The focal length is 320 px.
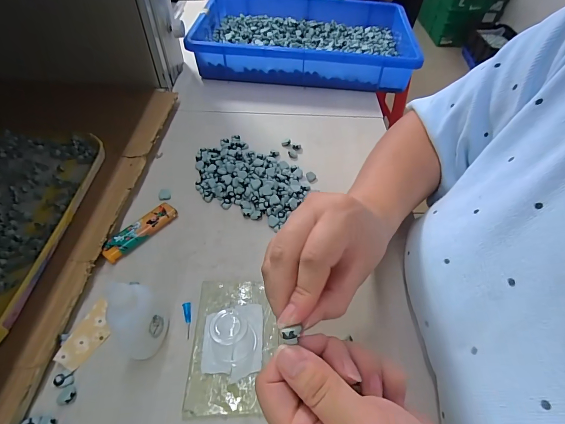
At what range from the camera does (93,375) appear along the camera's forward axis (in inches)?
10.02

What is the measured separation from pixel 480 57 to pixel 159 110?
2.615 m

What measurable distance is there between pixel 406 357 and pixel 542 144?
186mm

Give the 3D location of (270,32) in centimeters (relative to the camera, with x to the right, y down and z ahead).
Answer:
(-2.3, -35.0, 62.6)

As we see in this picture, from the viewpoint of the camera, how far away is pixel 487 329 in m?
0.201

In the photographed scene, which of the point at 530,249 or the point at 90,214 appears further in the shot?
the point at 90,214

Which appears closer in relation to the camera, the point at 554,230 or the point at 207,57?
the point at 554,230

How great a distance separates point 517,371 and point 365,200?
0.482 feet

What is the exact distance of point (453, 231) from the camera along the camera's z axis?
0.242 m

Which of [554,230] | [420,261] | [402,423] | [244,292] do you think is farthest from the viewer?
[244,292]

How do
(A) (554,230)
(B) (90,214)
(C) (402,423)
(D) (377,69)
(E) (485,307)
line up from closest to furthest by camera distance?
(C) (402,423) < (A) (554,230) < (E) (485,307) < (B) (90,214) < (D) (377,69)

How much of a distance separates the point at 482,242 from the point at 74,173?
406 millimetres

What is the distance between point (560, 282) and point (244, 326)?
201 mm

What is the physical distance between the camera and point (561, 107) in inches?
7.76

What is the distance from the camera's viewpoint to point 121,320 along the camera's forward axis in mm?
220

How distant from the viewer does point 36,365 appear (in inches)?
9.70

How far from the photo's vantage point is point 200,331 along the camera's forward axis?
271 mm

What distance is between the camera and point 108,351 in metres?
0.266

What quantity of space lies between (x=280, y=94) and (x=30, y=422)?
47.9 centimetres

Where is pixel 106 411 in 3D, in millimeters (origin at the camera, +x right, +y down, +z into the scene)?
(-126, 144, 239)

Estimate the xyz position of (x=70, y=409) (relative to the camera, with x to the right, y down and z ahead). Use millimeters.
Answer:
(-152, 142, 240)

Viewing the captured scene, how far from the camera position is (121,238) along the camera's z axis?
32.3 cm

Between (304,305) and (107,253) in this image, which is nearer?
(304,305)
